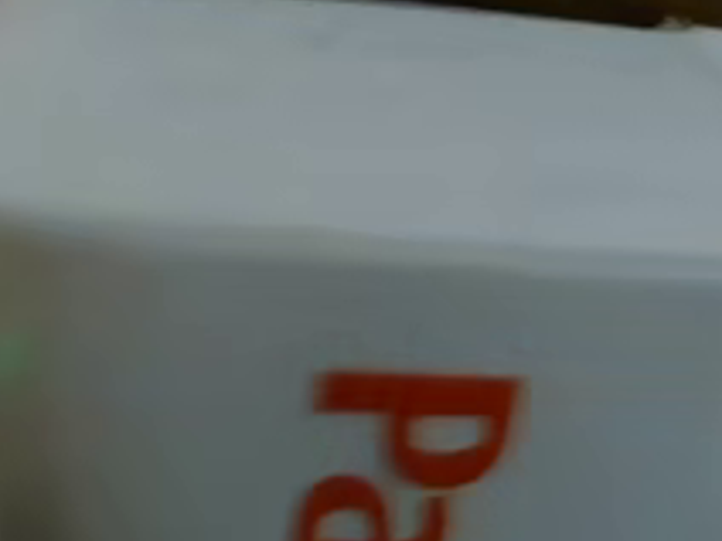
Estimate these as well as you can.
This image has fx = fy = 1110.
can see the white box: true
